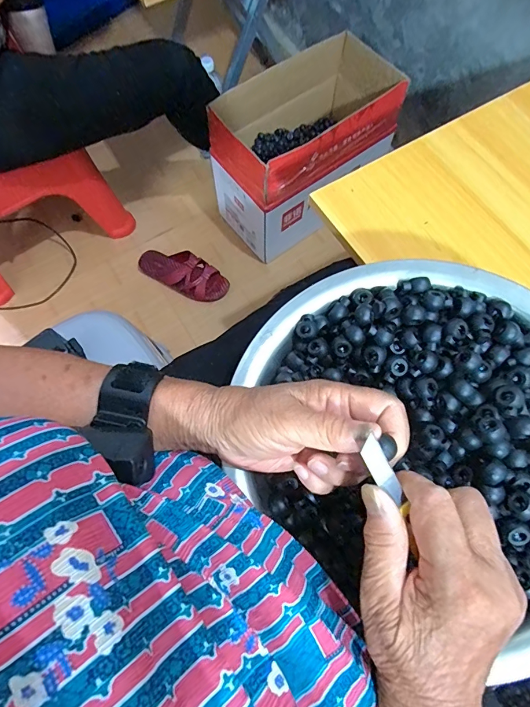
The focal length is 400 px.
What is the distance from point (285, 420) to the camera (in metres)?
0.238

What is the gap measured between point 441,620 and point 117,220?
3.398ft

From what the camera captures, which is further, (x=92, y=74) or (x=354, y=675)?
(x=92, y=74)

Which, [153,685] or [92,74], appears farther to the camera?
[92,74]

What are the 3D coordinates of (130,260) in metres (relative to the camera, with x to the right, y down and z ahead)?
(-0.347, -0.239, 1.021)

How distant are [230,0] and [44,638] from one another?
1.562 m

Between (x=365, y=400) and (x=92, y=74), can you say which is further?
(x=92, y=74)

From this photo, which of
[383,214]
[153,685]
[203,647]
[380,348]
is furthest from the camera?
[383,214]

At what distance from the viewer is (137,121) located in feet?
2.593

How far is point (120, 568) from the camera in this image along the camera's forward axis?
167 mm

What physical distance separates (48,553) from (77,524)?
14mm

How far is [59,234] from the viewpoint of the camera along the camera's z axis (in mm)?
1053

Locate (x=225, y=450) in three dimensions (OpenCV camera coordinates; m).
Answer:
(-0.027, 0.067, 0.272)

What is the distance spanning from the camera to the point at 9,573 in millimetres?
141

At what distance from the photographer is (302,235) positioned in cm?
100.4

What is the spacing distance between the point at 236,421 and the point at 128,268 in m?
0.871

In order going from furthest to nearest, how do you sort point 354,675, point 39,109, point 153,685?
point 39,109, point 354,675, point 153,685

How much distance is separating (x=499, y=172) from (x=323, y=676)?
541 mm

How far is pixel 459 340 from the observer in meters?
0.311

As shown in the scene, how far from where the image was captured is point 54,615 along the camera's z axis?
0.139 metres

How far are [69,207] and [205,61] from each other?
19.65 inches

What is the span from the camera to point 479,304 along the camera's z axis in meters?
0.318

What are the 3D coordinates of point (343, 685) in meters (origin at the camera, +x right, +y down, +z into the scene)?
(0.041, 0.174, 0.208)
